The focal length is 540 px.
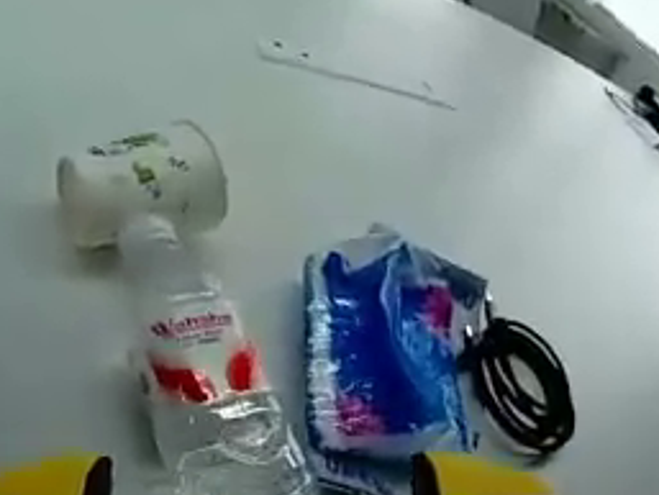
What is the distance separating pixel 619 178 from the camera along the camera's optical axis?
892mm

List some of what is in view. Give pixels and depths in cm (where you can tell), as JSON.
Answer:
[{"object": "blue packet", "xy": [380, 362], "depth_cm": 29.7}, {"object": "black cable coil", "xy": [524, 380]}, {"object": "thin pale strip", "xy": [355, 75], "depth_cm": 61.5}, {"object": "white cup", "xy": [142, 180], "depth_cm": 27.0}, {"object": "clear plastic bottle", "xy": [203, 393]}]

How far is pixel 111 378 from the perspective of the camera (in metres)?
0.25

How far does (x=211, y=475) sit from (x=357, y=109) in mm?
428

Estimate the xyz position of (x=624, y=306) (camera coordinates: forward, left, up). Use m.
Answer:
(0.561, -0.344, -0.071)

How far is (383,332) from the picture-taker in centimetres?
30.6

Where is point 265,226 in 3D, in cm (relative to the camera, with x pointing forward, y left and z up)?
(37.1, 4.4, 1.4)

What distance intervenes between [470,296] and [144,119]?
0.28 m

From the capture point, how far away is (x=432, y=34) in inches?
35.42

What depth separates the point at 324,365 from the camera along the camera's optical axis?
0.29m

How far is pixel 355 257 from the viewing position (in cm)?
34.1

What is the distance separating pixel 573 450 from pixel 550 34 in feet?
7.73

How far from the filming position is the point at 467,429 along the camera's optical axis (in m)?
0.32

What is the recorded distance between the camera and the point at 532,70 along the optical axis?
111.2 centimetres

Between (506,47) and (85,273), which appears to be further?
(506,47)

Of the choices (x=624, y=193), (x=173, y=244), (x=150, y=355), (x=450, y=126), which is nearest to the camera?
(x=150, y=355)

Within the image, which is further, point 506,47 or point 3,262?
point 506,47

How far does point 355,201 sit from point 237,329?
0.23 m
